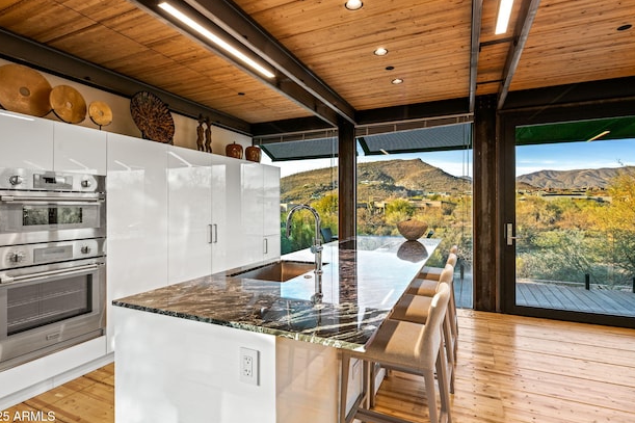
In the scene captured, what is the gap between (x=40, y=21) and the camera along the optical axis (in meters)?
2.57

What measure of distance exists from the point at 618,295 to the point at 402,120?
327 cm

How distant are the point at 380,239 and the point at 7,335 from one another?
3.36 meters

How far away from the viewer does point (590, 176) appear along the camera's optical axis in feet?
13.7

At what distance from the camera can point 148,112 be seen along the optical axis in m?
3.69

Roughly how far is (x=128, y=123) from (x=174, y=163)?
0.74 m

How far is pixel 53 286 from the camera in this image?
8.51 ft

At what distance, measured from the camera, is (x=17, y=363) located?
2360 millimetres

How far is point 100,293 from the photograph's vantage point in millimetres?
2892

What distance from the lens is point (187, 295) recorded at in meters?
1.61

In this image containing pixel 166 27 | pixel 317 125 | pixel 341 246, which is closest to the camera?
pixel 166 27

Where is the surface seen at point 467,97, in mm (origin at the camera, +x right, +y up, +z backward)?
(1881, 1435, -4484)

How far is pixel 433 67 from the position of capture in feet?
11.4

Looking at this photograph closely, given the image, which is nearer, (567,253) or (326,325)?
(326,325)

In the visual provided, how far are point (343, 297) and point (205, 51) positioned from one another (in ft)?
8.39

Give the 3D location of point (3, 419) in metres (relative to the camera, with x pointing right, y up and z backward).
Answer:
(-2.01, -1.33, -2.23)

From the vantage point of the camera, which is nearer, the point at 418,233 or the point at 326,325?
the point at 326,325

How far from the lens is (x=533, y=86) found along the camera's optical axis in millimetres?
4204

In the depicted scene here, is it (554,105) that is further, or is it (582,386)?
(554,105)

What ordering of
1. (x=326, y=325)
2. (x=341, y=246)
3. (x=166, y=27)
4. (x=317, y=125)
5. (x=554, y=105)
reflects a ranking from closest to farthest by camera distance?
(x=326, y=325) → (x=166, y=27) → (x=341, y=246) → (x=554, y=105) → (x=317, y=125)

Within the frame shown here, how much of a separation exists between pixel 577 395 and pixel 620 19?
9.11 ft

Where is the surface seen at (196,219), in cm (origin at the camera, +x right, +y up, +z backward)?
(-133, -9, -387)

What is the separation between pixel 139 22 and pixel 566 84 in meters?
4.44
